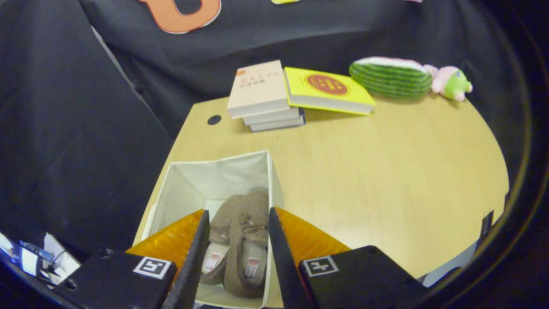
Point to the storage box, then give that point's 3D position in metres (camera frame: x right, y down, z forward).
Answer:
[213, 178], at (-0.114, 0.055, 0.365)

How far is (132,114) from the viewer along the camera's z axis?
0.755 meters

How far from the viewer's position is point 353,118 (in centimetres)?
51.7

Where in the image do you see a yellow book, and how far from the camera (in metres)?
(329, 90), 0.508 metres

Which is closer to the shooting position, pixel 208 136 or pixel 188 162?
pixel 188 162

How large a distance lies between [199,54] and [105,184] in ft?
2.522

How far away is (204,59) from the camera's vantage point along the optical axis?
0.660 meters

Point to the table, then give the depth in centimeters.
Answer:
(389, 184), 38.2 centimeters

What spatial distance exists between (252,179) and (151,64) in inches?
29.12

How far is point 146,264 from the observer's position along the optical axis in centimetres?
6.0

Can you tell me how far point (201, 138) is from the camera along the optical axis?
2.016ft

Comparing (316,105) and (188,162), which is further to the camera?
(316,105)

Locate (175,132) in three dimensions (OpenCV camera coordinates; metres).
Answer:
(-0.552, -0.135, 1.006)

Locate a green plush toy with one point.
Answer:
(407, 79)

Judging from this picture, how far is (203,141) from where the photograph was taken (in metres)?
0.604

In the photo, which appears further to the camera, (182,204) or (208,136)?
(208,136)

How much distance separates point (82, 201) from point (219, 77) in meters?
0.870

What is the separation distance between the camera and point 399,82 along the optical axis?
0.483 metres

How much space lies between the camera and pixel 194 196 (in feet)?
1.309

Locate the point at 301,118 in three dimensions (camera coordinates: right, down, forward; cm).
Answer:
(7.7, -11.0, 53.5)

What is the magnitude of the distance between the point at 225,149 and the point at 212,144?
0.059 meters
